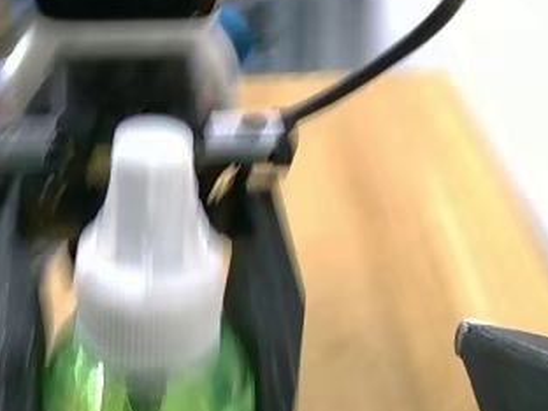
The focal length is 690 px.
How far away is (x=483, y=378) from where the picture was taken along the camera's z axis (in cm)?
10.0

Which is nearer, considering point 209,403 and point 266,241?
point 209,403

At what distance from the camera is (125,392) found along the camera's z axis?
4.60 inches

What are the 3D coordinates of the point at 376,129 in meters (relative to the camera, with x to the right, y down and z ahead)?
(0.069, -0.051, 0.501)

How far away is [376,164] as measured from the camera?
0.468 m

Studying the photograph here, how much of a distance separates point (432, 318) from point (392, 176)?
123mm

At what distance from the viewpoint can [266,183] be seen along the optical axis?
177 millimetres

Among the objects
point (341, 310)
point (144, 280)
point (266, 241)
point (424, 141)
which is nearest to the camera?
point (144, 280)

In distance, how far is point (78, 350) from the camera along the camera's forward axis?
0.121 m

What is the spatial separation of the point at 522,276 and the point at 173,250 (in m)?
0.313

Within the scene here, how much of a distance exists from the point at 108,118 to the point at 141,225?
6.1 centimetres

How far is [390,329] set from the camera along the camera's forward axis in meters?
0.354

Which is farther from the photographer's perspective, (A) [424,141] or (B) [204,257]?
(A) [424,141]

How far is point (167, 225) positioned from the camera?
0.369 feet

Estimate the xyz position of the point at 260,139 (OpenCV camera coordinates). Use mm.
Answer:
(-4, -16, 173)

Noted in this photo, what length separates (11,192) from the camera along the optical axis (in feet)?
0.518

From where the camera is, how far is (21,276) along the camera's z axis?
14.4cm

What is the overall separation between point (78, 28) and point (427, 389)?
0.778 ft

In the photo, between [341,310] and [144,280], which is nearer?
[144,280]

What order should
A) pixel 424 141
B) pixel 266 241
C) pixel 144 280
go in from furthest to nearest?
pixel 424 141 > pixel 266 241 > pixel 144 280

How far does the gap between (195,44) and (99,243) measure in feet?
0.247

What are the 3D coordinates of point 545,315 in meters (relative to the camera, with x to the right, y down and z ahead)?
(0.135, 0.056, 0.364)

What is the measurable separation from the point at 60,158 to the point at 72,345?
5.5cm
